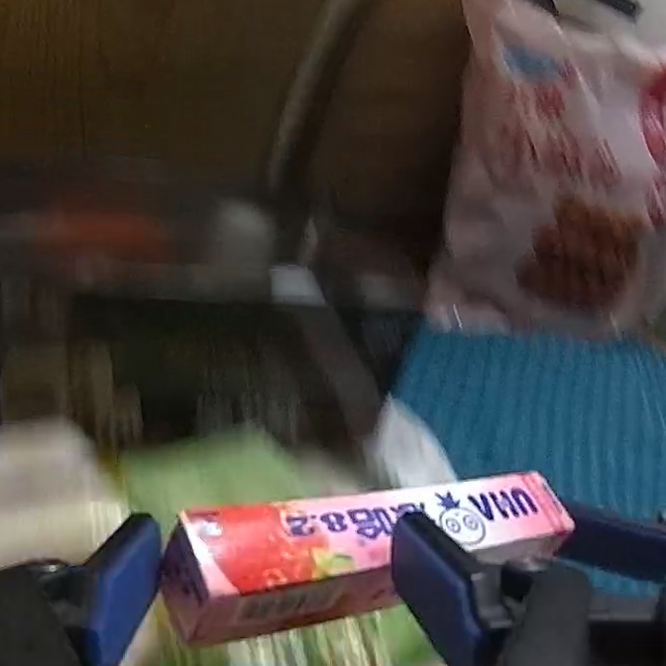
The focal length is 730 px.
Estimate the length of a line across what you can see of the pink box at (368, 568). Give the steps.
Physical size ≈ 2.6 cm
Endpoints: (361, 495), (373, 609)
Apparent size = √((373 - 361)² + (609 - 495)²) = 115 px
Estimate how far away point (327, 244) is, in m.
0.361
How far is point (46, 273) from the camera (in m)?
0.253
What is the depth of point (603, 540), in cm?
20.0
